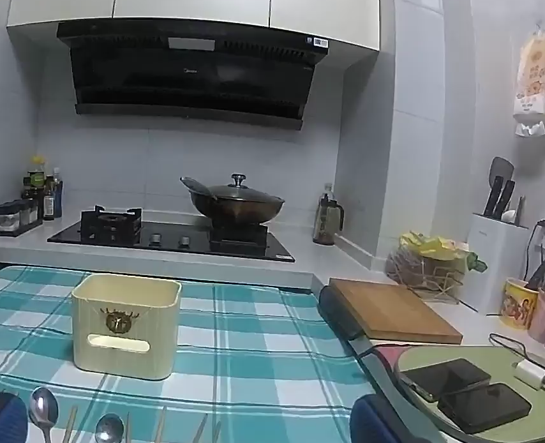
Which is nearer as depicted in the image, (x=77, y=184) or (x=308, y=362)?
(x=308, y=362)

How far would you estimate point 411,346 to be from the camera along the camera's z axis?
64.5 cm

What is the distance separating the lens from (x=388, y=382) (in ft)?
1.83

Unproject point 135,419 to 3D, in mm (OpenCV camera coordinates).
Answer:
(-172, 258, 441)

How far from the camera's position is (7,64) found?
1.05 m

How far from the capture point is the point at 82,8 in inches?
40.93

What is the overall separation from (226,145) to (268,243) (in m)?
0.47

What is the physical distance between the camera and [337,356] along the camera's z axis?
72.4 cm

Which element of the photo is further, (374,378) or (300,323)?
(300,323)

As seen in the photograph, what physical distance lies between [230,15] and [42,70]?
2.757ft

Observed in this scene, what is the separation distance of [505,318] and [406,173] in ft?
1.73

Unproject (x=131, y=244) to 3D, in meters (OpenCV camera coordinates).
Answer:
(-0.415, 0.065, 1.110)

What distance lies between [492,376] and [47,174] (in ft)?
5.40

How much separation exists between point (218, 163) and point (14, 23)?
960 millimetres

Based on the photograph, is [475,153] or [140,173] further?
[140,173]

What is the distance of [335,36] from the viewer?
3.955ft

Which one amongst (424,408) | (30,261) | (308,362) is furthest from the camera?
(30,261)

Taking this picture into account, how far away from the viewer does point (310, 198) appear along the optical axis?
166.3 cm

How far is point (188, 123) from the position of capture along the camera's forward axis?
1527mm

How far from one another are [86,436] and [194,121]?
1329 mm

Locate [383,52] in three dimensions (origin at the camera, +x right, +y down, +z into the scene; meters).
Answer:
(0.398, -0.578, 1.219)

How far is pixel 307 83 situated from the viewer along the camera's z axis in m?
1.40

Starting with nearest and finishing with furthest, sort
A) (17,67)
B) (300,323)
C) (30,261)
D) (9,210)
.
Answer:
(300,323), (30,261), (9,210), (17,67)
